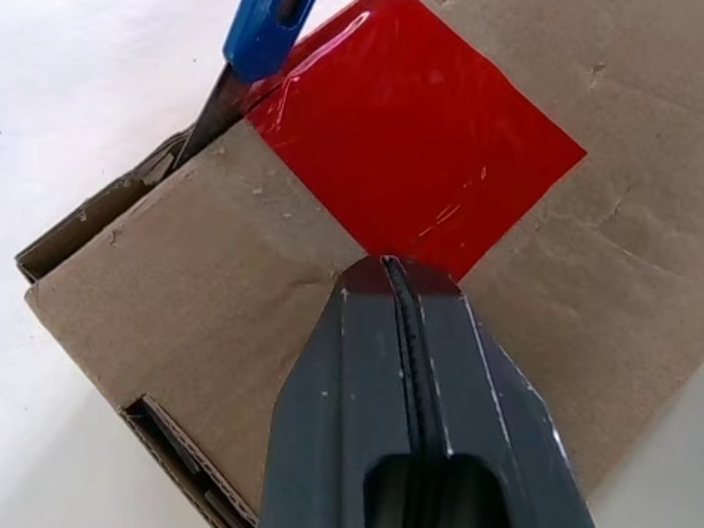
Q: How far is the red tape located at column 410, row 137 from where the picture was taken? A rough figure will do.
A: 4 inches.
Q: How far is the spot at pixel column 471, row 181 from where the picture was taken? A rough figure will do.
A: 4 inches.
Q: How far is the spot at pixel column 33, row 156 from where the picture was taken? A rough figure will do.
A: 6 inches.
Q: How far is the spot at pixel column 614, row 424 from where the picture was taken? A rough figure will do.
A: 4 inches.
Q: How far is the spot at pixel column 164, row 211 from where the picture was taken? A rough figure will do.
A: 4 inches.
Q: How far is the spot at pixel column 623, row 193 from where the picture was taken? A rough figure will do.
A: 4 inches.
